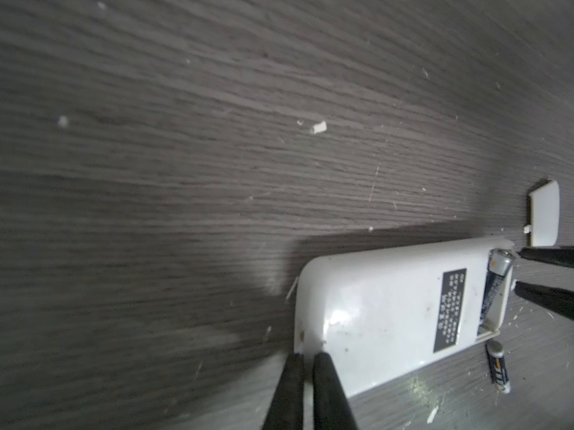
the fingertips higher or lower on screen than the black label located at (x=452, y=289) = lower
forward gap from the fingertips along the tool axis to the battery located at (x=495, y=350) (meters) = 0.06
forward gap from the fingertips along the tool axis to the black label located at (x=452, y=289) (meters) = 0.03
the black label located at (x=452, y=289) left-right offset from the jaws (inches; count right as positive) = 3
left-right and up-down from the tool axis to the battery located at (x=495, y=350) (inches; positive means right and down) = (5, 3)
